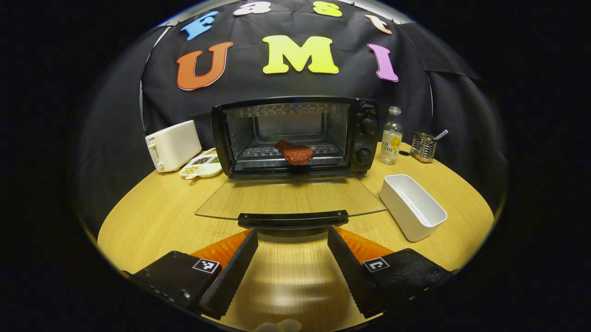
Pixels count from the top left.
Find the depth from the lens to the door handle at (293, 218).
Close to 16.3 centimeters.
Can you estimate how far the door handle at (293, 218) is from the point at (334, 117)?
My estimate is 27.7 centimeters.
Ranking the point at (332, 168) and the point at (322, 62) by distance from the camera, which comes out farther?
The more distant is the point at (322, 62).
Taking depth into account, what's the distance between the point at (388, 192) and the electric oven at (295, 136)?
Around 34.6 centimeters.
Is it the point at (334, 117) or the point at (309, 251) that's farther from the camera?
I think the point at (334, 117).
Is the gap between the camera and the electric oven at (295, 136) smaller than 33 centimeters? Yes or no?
No
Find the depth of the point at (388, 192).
About 20.9 centimeters.
